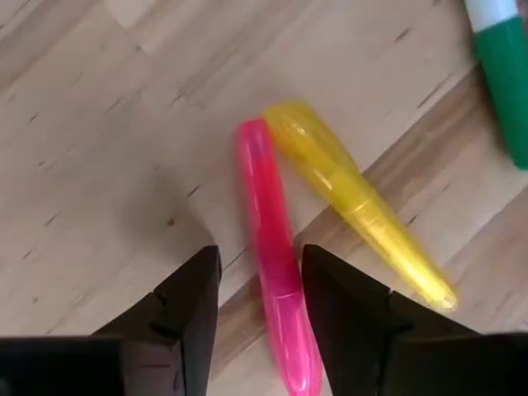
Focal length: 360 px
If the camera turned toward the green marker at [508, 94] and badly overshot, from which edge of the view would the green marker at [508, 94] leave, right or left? left
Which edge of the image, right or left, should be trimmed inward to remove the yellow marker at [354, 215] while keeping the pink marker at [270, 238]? right
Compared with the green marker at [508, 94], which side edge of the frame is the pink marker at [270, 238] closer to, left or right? left
